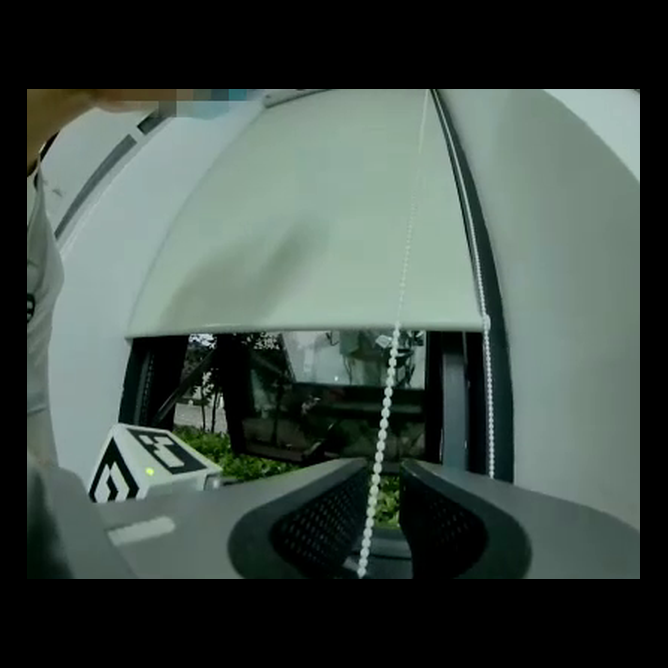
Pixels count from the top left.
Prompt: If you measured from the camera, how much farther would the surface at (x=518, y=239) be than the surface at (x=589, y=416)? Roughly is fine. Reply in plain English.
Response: Subtracting the depth of the surface at (x=589, y=416) from that of the surface at (x=518, y=239) gives 11 centimetres.

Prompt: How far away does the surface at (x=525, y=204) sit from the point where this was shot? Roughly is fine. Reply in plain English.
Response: The distance from the camera to the surface at (x=525, y=204) is 17 centimetres.

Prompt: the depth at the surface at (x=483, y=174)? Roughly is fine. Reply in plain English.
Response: Relative to the camera, the surface at (x=483, y=174) sits at a depth of 28 centimetres.

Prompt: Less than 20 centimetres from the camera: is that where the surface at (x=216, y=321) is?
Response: no

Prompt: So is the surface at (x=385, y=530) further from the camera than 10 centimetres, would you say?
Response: yes

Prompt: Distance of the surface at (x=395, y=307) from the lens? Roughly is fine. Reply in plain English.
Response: The depth at the surface at (x=395, y=307) is 28 centimetres.

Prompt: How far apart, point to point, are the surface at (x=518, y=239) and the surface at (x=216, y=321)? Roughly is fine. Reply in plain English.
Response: In the real scene, the surface at (x=518, y=239) and the surface at (x=216, y=321) are separated by 43 centimetres, point to point.

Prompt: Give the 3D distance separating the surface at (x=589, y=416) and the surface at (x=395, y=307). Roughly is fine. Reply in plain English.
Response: The straight-line distance between the surface at (x=589, y=416) and the surface at (x=395, y=307) is 23 centimetres.

